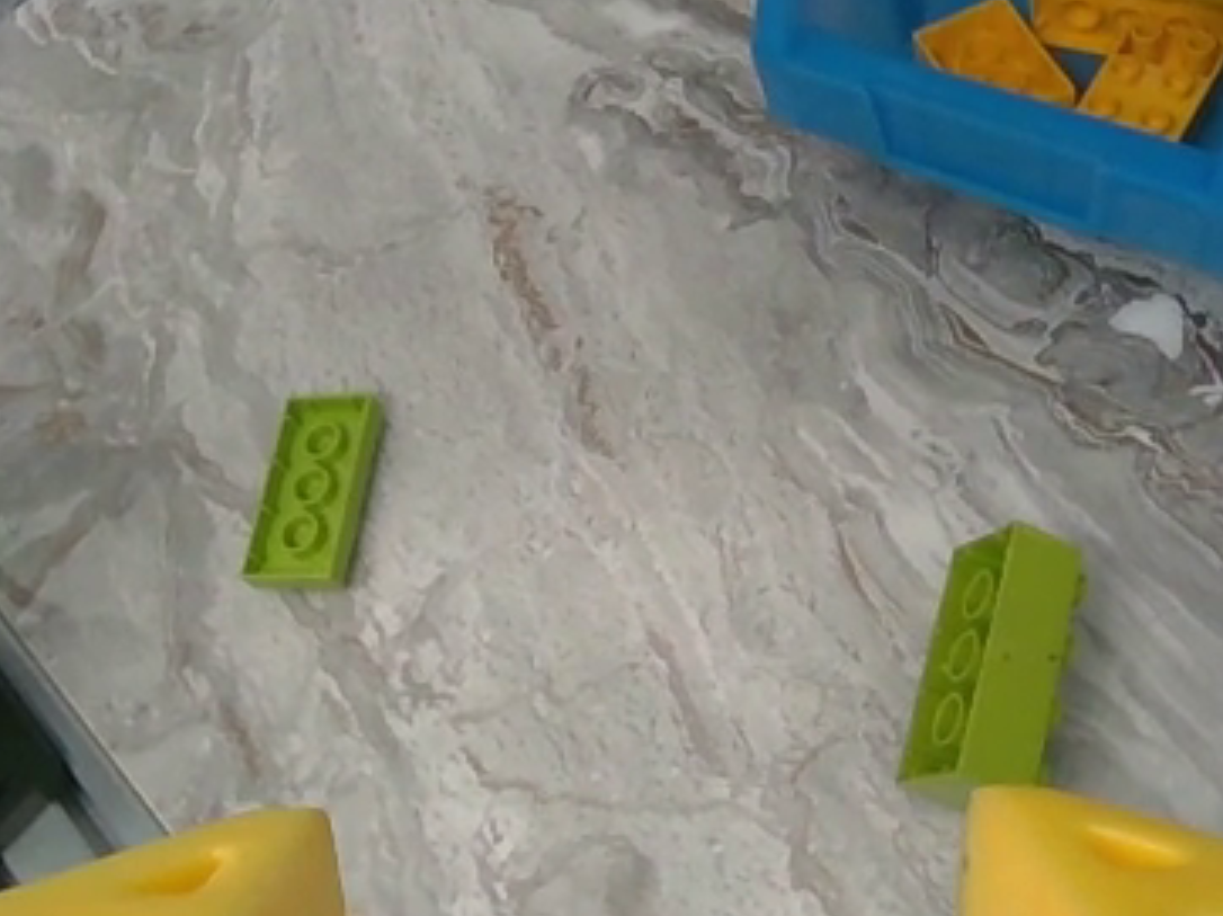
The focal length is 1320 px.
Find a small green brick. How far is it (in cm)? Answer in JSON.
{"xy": [315, 491], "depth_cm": 41.8}
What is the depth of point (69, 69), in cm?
59.0
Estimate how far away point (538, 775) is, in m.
0.36
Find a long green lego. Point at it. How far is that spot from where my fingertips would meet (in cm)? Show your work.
Where the fingertips would meet: at (648, 859), depth ≈ 9.3 cm
Long green lego: at (984, 711), depth ≈ 29.8 cm
Ahead = object depth − fingertip depth = 29.8 − 9.3 = 20.5 cm
Right of the fingertips ≈ 7.9 cm
Down from the fingertips ≈ 4.4 cm
Straight-line distance = √(ahead² + right² + down²) = √(20.5² + 7.9² + 4.4²) = 22.4 cm
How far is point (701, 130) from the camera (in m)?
0.46
